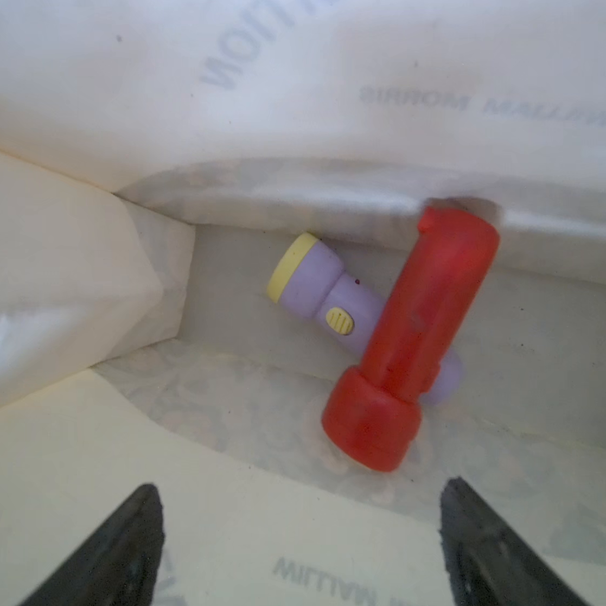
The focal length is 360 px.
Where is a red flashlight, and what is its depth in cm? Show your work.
Location: (373, 415)
Endpoints: (351, 457), (475, 216)
Apparent span = √((475 − 351)² + (457 − 216)²) = 271 px
Actual span ≈ 11.9 cm
Depth = focal length × actual span ÷ apparent span = 360 × 11.9 ÷ 271 = 15.8 cm
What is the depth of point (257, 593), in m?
0.138
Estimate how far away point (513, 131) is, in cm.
12.5
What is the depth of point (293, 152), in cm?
15.8
